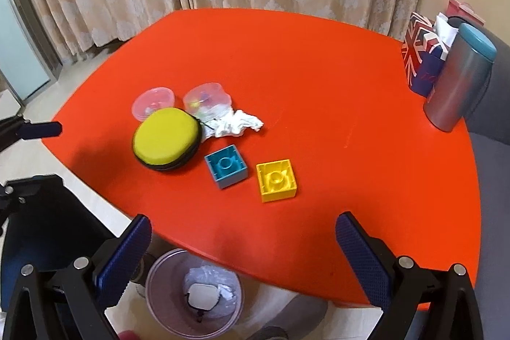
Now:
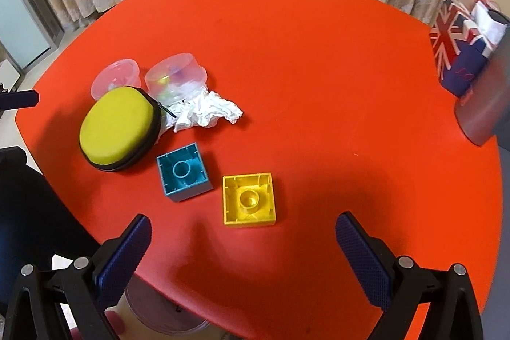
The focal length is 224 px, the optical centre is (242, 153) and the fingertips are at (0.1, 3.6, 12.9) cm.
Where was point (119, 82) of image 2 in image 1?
[155, 106]
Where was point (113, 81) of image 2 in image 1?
[151, 105]
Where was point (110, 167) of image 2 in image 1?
[167, 166]
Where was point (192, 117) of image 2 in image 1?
[229, 127]
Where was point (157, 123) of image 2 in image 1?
[200, 134]
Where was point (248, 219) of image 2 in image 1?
[277, 190]
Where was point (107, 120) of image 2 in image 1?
[158, 132]
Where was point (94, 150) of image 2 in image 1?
[151, 154]
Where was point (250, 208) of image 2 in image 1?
[277, 184]
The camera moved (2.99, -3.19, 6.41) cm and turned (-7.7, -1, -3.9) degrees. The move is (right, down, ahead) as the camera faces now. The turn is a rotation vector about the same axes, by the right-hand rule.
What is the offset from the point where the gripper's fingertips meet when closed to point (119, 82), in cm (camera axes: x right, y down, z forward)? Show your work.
Match in image 1: (155, 106)
Lens distortion: too large to triangulate
Depth ≈ 21.7 cm
Right of the camera ≈ -13.9 cm
Down from the camera ≈ -8.1 cm
Offset = (right, down, depth) − fingertips = (-13.9, -8.1, 21.7) − (0.1, 3.6, 12.9) = (-14.0, -11.7, 8.8) cm
Between the fingers? no
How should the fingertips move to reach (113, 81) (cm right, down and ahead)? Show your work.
Match in image 1: (151, 105)
Lens distortion: too large to triangulate
Depth ≈ 21.8 cm
Right of the camera ≈ -14.8 cm
Down from the camera ≈ -8.3 cm
Offset = (right, down, depth) − fingertips = (-14.8, -8.3, 21.8) − (0.1, 3.6, 12.9) = (-14.9, -11.9, 8.9) cm
Between the fingers? no
